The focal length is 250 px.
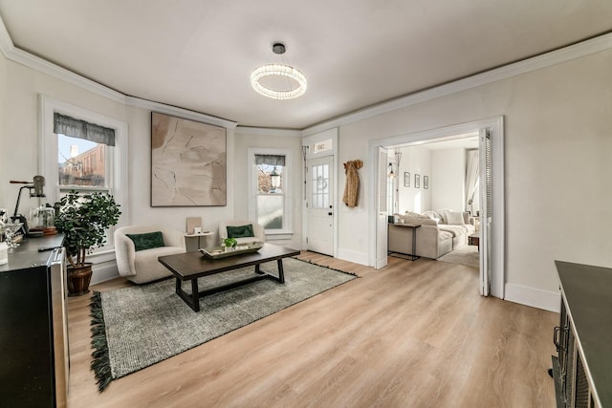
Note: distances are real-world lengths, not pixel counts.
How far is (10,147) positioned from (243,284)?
113 inches

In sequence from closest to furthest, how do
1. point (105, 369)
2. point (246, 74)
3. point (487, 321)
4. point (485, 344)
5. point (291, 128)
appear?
point (105, 369), point (485, 344), point (487, 321), point (246, 74), point (291, 128)

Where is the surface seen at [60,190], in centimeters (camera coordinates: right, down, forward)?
(-310, -17, 313)

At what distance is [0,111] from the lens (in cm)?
242

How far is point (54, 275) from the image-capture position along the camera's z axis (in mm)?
1228

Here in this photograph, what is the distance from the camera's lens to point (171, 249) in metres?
3.64

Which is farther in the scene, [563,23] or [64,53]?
[64,53]

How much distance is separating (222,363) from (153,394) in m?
0.44

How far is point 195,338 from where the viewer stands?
2135 mm

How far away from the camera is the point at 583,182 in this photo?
2.50 m

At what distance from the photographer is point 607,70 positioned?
237 centimetres

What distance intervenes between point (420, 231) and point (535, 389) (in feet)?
11.7

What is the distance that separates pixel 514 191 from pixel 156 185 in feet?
16.7

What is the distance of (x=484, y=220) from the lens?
2971mm

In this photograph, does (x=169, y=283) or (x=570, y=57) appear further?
(x=169, y=283)

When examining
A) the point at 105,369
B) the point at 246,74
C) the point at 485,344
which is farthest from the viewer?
the point at 246,74

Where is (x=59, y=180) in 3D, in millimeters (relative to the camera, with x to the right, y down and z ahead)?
(-3102, -301, 3127)

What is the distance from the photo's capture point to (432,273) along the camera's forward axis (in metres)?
3.96

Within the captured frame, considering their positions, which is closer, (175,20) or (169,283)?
(175,20)

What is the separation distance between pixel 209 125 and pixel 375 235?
366 centimetres

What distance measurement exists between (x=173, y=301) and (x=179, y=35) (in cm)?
277

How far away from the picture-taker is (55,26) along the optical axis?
7.39 ft

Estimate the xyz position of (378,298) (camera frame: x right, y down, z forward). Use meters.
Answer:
(0.87, 1.14, 2.99)
